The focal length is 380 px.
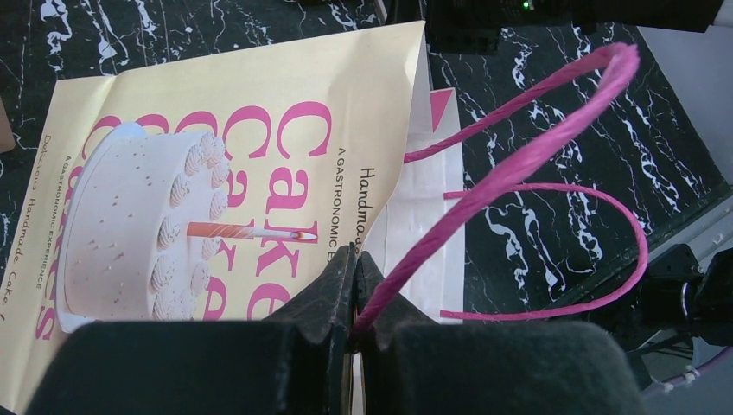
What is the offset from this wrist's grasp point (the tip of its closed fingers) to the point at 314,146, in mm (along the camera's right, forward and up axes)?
(-19, 20, 48)

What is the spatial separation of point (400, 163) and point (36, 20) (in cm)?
41.2

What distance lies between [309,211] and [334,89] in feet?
0.191

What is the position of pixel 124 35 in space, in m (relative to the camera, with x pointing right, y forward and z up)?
(-0.234, 0.367, 0.175)

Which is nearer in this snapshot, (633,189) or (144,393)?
(144,393)

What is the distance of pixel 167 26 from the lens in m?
0.379

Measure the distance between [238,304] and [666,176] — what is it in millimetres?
602

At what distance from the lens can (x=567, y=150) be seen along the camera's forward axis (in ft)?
1.569

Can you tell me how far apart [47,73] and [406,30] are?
362 millimetres

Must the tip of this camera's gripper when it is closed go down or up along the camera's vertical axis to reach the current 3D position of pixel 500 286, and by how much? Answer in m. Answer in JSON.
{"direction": "down", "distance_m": 0.066}

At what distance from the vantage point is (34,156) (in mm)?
329

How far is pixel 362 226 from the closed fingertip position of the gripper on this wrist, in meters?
0.013

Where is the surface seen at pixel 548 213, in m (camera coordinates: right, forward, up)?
(0.230, 0.454, -0.003)

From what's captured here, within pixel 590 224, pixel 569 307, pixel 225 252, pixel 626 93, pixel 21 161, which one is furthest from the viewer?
pixel 626 93

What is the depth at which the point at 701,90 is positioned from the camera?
55.0 cm

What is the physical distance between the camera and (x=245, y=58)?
196mm

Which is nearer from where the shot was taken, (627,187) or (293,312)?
(293,312)

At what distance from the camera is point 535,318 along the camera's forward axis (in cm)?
42.9

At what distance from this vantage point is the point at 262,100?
0.601 ft

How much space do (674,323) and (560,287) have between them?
0.126 metres

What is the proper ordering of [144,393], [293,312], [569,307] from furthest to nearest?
[569,307] → [293,312] → [144,393]

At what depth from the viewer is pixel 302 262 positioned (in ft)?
0.520

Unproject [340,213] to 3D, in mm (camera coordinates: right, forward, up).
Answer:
(-8, 157, -1)

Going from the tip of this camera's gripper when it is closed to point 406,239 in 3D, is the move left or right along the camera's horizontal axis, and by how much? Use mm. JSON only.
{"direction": "right", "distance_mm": 35}

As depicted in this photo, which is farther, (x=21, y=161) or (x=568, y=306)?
(x=568, y=306)

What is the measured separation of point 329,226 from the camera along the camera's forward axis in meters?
0.157

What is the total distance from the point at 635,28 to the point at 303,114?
623 mm
